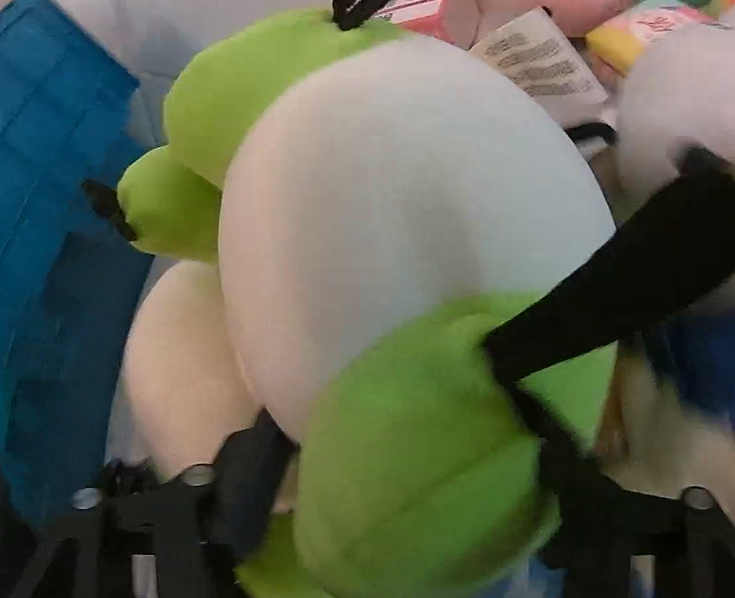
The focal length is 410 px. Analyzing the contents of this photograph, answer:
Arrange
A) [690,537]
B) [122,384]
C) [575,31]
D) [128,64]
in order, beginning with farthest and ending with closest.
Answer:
[128,64] → [122,384] → [575,31] → [690,537]

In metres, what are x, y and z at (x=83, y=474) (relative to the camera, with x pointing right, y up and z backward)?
(-0.265, -0.162, -0.280)

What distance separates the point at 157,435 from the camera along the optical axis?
4.92 inches

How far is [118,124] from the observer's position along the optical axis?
306mm

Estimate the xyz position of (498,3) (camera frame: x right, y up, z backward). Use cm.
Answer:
(10.3, 24.2, -25.5)

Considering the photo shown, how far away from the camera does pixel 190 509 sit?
68 mm

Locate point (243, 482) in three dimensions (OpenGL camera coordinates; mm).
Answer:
(-26, -38, -76)

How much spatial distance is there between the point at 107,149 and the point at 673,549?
429 mm

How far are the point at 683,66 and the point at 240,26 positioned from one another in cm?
43.2

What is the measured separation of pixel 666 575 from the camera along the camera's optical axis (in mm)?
47

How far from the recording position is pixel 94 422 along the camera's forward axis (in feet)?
0.994

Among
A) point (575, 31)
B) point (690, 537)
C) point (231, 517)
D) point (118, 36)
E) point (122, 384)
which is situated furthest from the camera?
point (118, 36)

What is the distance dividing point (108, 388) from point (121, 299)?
0.087 m

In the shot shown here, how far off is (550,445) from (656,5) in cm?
22.7

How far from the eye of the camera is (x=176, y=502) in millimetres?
70

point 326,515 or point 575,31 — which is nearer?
point 326,515

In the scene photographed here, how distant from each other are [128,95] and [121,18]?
0.168 meters

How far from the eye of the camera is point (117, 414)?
31.9 centimetres

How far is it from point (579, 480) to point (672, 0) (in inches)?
9.24

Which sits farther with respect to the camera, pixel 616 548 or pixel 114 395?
pixel 114 395

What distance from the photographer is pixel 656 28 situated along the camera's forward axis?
126 millimetres

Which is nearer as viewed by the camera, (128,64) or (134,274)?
(134,274)

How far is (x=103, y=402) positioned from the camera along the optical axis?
1.040 ft
